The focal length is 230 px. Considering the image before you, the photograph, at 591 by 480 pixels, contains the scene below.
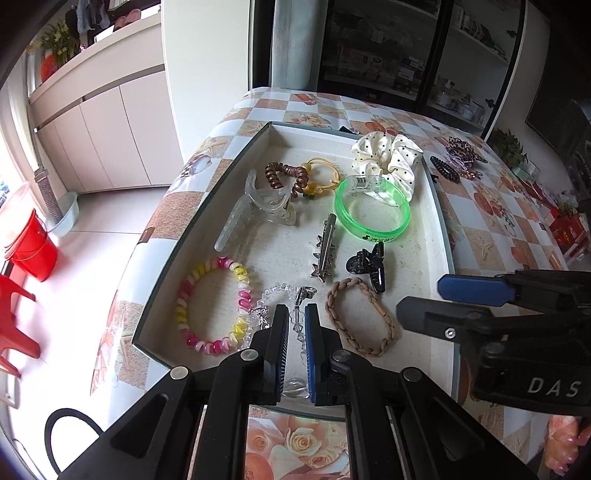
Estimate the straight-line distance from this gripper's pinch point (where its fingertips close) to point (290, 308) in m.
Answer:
0.03

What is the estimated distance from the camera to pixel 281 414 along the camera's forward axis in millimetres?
122

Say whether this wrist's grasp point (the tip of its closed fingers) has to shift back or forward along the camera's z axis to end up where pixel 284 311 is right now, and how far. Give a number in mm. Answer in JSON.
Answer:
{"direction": "back", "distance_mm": 18}

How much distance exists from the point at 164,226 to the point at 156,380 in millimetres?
142

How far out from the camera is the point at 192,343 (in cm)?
13.7

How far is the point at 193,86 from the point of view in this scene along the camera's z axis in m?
0.48

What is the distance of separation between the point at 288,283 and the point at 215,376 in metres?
0.11

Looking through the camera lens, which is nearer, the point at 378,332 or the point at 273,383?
the point at 273,383

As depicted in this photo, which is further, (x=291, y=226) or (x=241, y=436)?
(x=291, y=226)

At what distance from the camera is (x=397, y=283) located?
0.18m

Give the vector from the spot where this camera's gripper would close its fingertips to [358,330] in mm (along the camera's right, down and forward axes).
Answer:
(44, 22, 24)

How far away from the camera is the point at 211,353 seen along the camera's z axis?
136mm

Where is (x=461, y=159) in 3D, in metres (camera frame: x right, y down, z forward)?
(0.321, -0.183, 0.336)

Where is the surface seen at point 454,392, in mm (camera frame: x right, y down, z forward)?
(104, 93, 103)

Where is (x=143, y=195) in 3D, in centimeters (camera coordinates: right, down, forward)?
(-81.9, -30.2, 98.3)

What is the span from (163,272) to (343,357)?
12.6 centimetres

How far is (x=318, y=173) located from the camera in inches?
9.73

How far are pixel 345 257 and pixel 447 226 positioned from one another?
0.513 feet

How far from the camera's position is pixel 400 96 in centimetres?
76.4

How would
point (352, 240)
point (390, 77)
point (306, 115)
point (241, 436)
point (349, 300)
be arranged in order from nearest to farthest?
point (241, 436), point (349, 300), point (352, 240), point (306, 115), point (390, 77)

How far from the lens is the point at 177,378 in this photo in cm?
6.2

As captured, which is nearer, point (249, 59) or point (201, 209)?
point (201, 209)

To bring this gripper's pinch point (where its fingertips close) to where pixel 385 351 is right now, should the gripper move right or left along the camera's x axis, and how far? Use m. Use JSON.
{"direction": "right", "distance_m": 0.064}

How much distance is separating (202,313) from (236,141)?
245 mm

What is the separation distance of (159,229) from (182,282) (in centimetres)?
7.8

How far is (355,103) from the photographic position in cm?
46.6

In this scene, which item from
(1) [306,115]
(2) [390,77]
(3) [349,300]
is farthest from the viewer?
(2) [390,77]
